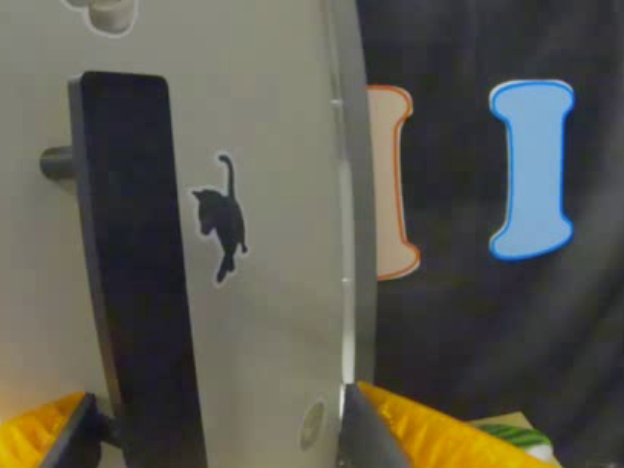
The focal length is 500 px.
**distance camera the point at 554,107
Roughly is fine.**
0.69 meters

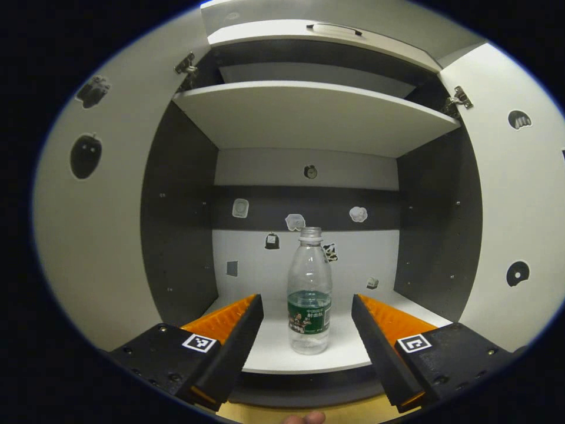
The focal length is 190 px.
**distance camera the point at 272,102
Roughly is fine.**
0.25 meters

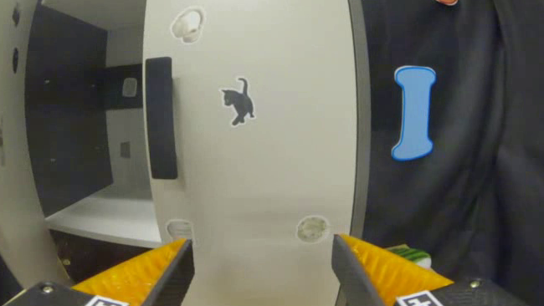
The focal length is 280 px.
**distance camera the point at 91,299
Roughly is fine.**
0.07 meters

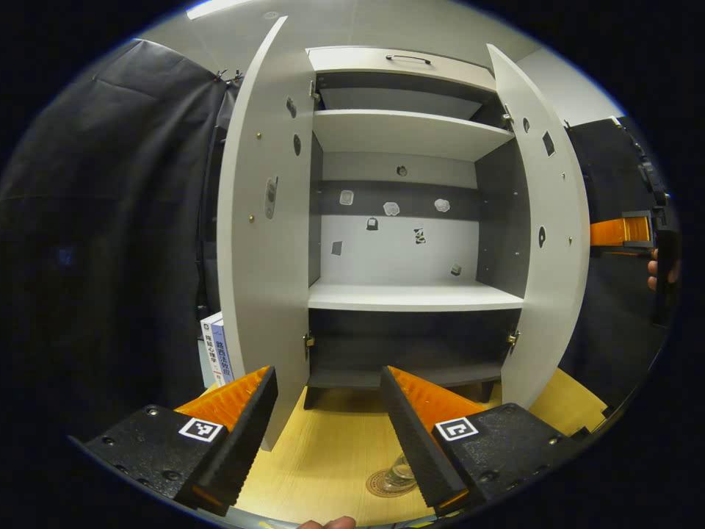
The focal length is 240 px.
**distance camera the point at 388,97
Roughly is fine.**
0.52 meters

